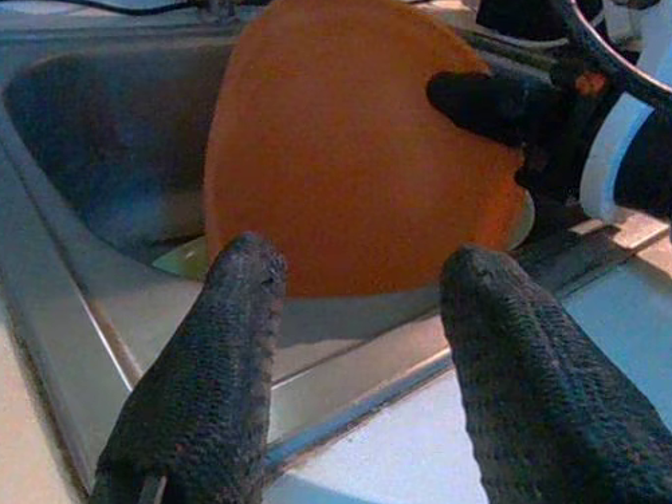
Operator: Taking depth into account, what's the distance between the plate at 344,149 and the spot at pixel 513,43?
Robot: 36.9 cm
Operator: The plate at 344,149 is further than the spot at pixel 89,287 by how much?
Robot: 14.1 cm
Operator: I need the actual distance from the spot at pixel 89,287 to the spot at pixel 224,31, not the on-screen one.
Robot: 36.2 cm
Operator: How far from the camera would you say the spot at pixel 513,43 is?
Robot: 59.5 cm
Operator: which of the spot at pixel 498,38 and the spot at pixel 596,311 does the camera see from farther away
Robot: the spot at pixel 498,38
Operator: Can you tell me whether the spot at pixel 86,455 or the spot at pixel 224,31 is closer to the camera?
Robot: the spot at pixel 86,455
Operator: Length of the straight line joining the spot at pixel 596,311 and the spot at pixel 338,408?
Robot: 13.1 cm
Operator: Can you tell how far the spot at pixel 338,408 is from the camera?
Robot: 15.8 cm
